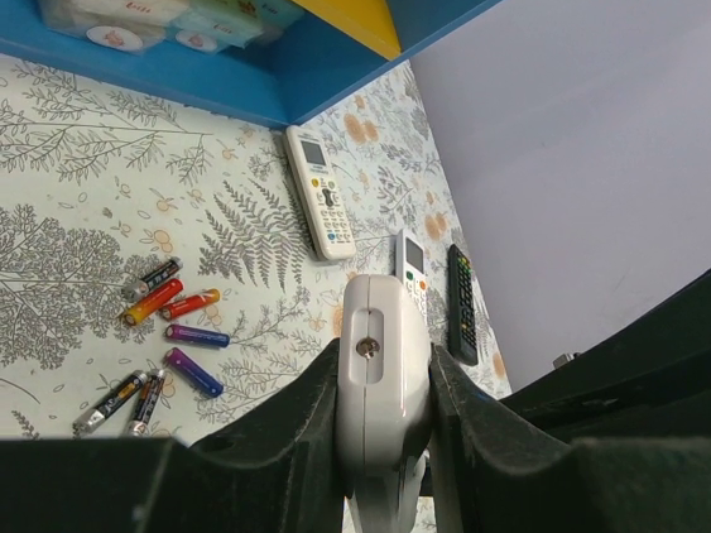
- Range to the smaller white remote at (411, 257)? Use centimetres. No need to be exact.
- 59cm
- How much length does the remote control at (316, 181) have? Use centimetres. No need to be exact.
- 13cm
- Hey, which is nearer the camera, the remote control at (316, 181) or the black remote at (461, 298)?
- the remote control
